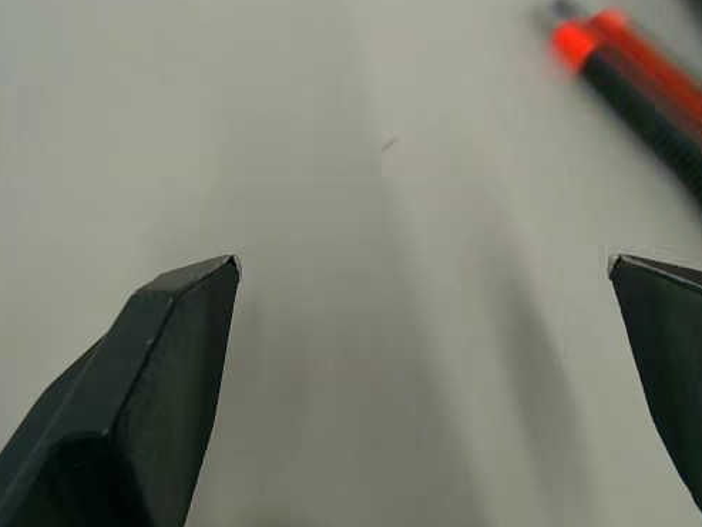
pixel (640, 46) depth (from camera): 18.5 centimetres
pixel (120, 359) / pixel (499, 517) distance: 9.7 centimetres
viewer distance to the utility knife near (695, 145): 16.4 centimetres
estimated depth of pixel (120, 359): 6.7 centimetres
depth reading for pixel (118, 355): 6.7 centimetres
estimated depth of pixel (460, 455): 13.3 centimetres
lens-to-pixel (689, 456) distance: 7.6 centimetres
